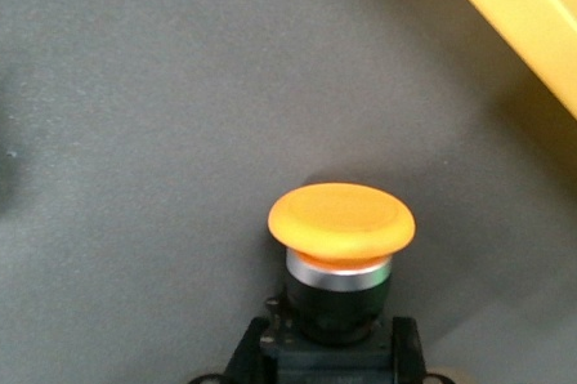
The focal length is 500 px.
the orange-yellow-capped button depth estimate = 12.8 cm
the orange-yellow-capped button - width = 3.9 cm
